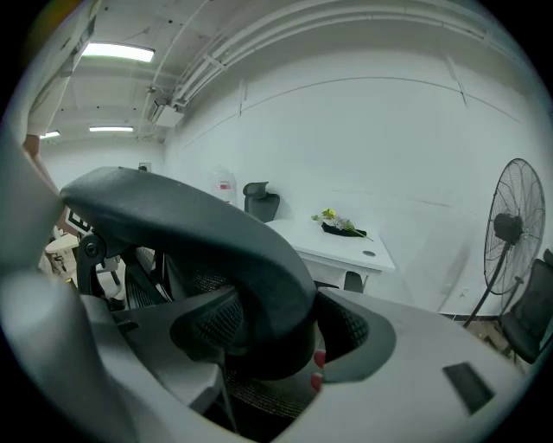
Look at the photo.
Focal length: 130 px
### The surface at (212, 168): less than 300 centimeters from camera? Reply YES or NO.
YES

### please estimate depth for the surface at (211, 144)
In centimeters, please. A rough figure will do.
about 213 centimeters

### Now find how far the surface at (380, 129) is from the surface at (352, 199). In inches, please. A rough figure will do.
about 27 inches

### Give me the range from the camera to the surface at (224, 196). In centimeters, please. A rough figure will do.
about 182 centimeters

